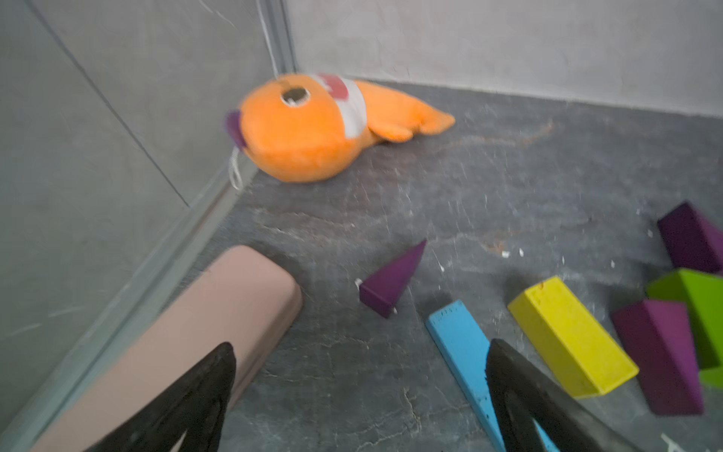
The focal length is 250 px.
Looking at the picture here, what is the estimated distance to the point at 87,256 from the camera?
22.6cm

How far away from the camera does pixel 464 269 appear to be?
0.691 ft

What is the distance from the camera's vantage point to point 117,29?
219 mm

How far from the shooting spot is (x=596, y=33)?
1.022 ft

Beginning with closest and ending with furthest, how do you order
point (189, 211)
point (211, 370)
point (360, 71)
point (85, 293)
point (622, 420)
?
point (211, 370)
point (622, 420)
point (85, 293)
point (189, 211)
point (360, 71)

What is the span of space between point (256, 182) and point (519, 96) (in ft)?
1.241

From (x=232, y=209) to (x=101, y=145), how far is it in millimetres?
117

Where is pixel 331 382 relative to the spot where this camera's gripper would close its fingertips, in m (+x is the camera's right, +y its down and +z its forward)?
(-0.020, 0.052, 0.071)

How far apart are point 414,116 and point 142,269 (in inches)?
12.85

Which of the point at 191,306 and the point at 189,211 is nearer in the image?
the point at 191,306

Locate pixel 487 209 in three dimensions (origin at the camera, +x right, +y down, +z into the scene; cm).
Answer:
(12.4, -0.6, 24.6)

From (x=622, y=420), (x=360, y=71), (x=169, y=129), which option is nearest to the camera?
(x=622, y=420)

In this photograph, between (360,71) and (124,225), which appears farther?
(360,71)

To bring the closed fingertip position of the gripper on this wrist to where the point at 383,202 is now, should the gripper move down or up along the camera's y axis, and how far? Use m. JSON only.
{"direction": "up", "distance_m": 0.063}

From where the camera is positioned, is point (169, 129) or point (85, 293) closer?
point (85, 293)

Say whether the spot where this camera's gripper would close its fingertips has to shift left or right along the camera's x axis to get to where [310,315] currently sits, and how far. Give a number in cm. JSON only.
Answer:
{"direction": "left", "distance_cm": 3.9}

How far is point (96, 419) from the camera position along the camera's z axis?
0.444 ft

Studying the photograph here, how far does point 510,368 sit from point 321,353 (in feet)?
0.427

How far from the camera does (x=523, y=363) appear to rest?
80mm

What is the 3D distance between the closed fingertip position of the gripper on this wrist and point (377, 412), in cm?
8.9

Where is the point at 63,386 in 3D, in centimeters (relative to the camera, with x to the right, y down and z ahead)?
(-23.0, 12.4, 19.5)

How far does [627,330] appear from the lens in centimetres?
17.3

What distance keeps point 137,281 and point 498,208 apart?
1.205 feet

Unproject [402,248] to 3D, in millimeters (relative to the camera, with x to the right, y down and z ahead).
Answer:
(37, 27, 223)

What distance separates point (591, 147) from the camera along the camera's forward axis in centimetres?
29.6

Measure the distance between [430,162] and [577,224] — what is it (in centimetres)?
14.8

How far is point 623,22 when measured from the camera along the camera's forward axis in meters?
0.300
